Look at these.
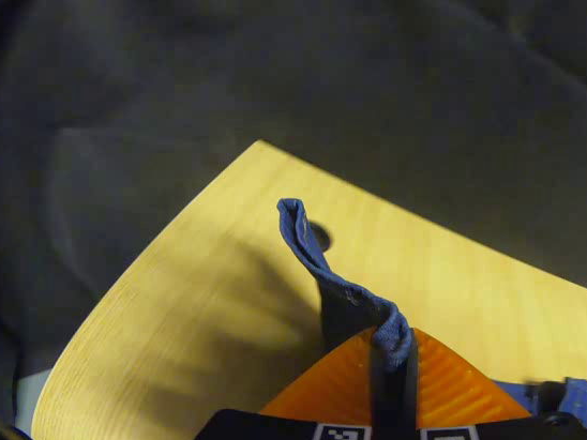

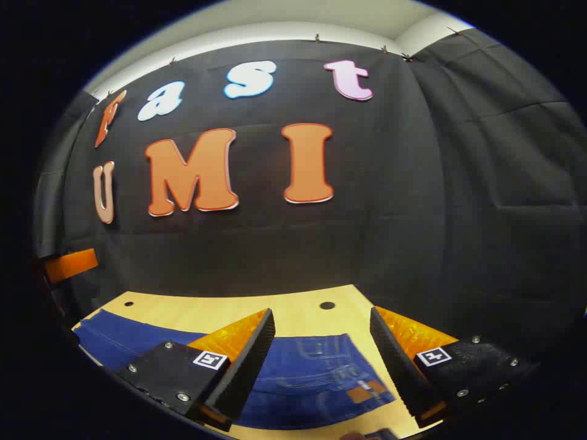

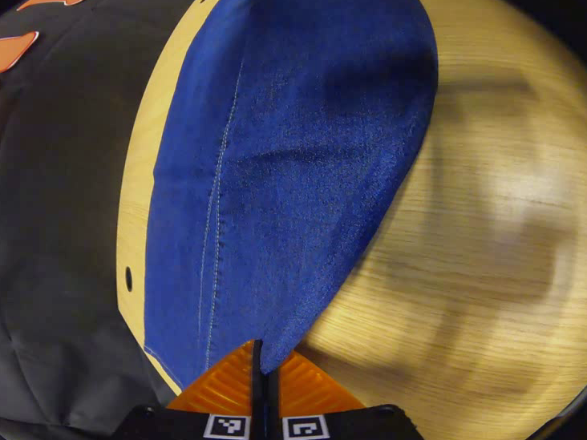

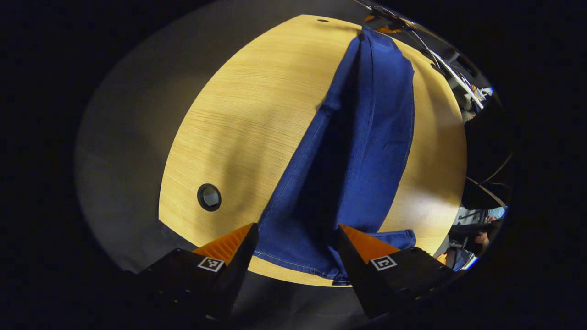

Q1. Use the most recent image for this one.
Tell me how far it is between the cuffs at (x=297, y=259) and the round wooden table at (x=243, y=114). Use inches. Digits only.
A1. 10.5

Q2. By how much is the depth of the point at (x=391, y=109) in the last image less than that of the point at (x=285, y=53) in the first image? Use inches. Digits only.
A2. 8.9

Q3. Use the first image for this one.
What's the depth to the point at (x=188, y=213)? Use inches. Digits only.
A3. 16.0

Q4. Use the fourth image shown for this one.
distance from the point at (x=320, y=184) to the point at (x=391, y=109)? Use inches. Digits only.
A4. 7.4

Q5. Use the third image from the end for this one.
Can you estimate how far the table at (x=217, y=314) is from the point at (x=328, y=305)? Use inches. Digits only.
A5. 13.9

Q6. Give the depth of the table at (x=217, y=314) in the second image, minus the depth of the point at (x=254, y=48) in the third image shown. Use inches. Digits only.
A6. 14.5

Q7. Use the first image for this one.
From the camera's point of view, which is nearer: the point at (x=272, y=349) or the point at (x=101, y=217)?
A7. point at (x=272, y=349)

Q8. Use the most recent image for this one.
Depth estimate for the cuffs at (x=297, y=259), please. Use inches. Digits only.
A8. 7.1

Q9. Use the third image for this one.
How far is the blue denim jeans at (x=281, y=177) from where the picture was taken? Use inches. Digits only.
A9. 5.5

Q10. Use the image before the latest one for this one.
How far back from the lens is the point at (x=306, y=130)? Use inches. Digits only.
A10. 5.0

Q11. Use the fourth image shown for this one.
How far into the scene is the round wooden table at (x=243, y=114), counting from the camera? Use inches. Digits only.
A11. 8.2

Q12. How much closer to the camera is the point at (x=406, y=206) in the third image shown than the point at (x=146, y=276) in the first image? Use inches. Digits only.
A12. 8.8

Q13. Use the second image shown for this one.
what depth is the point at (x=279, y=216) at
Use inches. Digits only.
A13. 25.4

